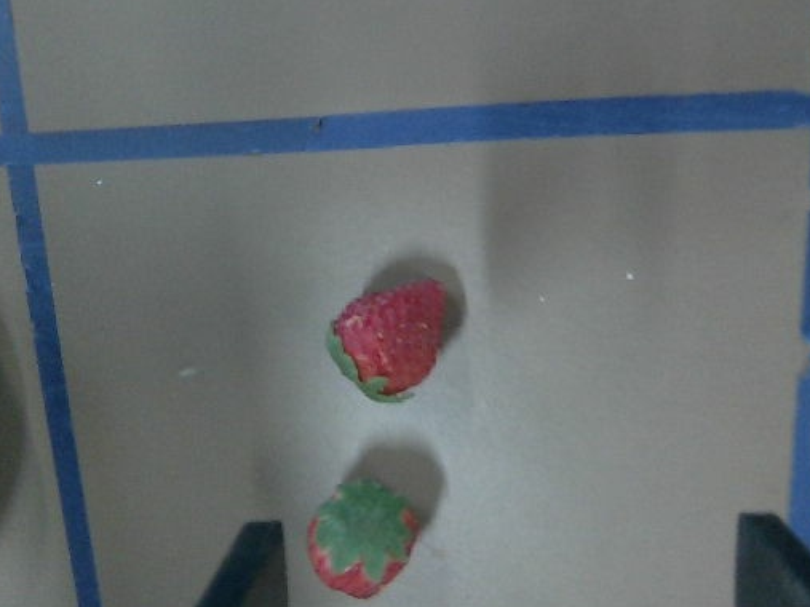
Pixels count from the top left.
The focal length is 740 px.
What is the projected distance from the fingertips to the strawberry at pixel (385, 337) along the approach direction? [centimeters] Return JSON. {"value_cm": 3.7}
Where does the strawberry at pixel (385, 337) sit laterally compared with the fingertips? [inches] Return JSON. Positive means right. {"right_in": -1.2}
